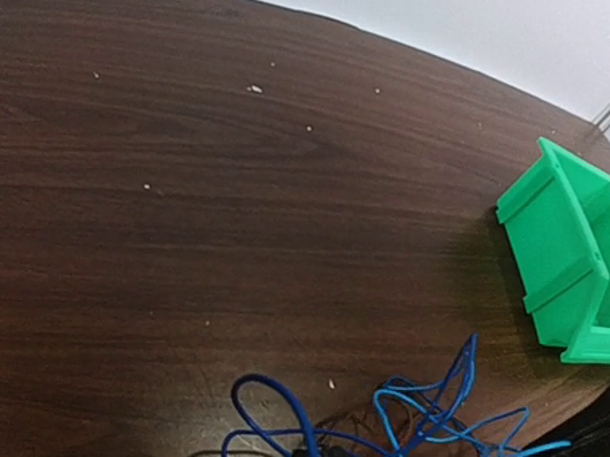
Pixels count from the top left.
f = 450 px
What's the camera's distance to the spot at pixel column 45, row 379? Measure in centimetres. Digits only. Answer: 17.1
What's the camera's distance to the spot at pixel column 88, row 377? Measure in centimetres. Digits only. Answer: 18.0
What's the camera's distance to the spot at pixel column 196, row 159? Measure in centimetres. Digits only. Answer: 28.4
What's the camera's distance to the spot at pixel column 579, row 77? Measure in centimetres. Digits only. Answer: 69.1
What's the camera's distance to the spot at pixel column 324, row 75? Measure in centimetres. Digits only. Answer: 40.8
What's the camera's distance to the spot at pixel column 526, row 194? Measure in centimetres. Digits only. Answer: 35.6
